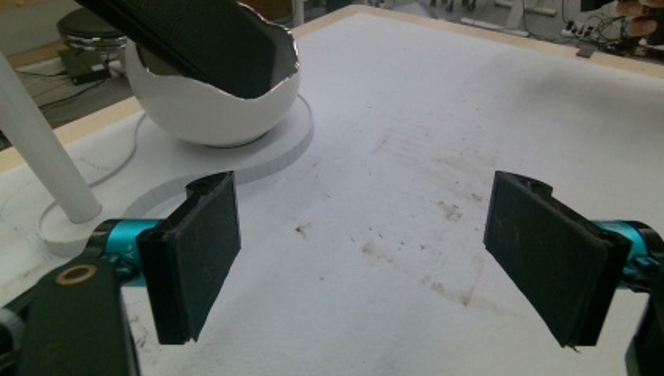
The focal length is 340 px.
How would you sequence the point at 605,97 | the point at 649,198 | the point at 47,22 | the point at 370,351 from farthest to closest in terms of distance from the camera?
the point at 47,22, the point at 605,97, the point at 649,198, the point at 370,351

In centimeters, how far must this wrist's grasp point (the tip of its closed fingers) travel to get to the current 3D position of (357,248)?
13.0

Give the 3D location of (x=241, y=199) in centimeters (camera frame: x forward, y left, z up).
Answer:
(27.2, 7.2, -0.9)

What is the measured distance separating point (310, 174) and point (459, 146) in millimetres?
151

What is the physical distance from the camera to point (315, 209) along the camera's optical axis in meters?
0.27

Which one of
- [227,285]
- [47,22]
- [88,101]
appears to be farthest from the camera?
[88,101]

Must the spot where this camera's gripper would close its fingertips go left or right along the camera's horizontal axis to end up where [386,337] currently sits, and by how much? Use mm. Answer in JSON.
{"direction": "right", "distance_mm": 21}

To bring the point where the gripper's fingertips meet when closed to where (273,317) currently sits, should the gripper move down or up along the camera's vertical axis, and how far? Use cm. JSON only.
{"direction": "down", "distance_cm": 6.9}

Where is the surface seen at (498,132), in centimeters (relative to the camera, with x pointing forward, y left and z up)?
(35.3, -17.4, 5.8)

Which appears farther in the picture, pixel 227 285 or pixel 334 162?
pixel 334 162

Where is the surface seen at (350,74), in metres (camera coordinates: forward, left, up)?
(0.451, -0.024, 0.151)

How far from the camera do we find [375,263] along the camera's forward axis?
9.03 inches

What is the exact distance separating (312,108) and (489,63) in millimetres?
283

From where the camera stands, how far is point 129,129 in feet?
1.08

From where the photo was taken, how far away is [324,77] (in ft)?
1.45

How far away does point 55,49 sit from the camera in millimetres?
1853

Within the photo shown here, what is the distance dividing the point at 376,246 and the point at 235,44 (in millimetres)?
192

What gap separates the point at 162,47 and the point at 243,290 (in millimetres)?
157

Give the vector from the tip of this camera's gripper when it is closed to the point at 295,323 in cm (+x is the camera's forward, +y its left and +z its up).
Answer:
(8.4, 3.1, -7.1)

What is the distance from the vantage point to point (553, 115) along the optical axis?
380mm

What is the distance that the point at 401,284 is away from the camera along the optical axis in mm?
218

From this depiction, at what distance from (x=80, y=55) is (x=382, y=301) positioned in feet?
7.30

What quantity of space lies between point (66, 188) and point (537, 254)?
261 mm

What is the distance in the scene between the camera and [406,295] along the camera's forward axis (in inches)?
8.38

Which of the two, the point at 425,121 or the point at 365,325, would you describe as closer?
the point at 365,325

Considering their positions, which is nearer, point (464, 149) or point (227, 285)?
point (227, 285)

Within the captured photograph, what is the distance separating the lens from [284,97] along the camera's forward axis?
0.27 metres
